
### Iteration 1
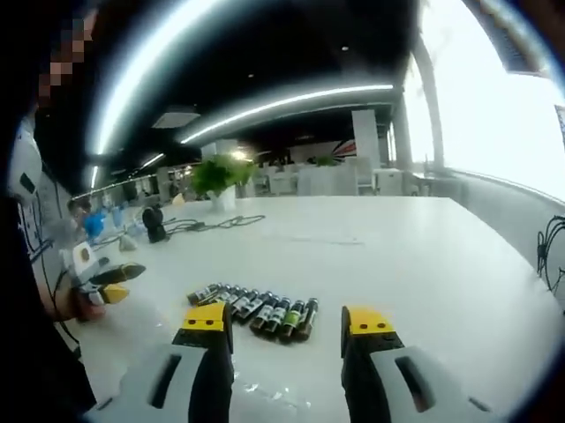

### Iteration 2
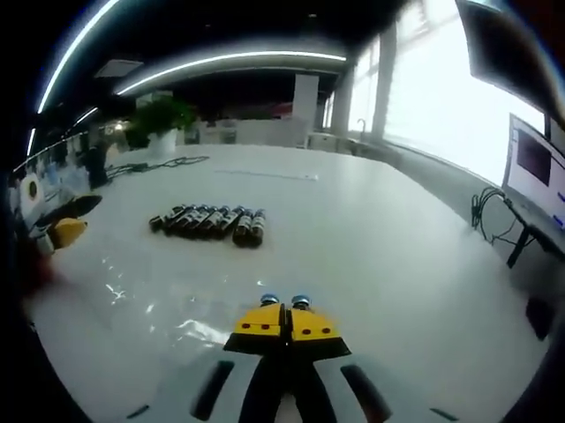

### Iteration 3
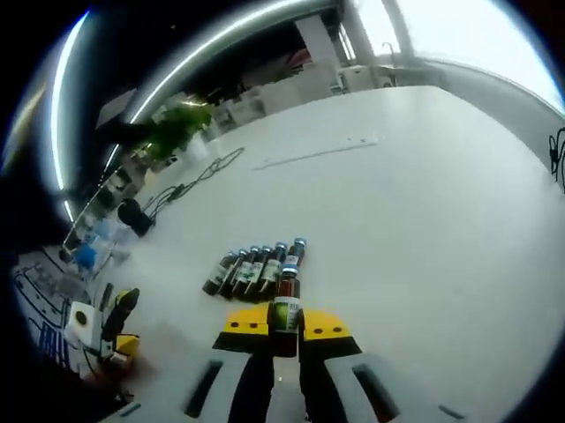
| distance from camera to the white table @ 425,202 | 7.5 inches |
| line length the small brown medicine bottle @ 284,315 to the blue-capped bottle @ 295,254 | 3.9 inches |
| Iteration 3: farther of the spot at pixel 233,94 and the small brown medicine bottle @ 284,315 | the spot at pixel 233,94 |
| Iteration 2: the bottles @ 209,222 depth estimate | 9.0 inches |
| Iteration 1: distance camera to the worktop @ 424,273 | 10.4 inches |
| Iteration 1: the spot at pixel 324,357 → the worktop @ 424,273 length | 9.2 inches |
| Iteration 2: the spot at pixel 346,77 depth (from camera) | 136.2 inches |
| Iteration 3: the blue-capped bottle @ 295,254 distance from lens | 7.9 inches |
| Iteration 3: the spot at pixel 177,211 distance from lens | 18.7 inches |
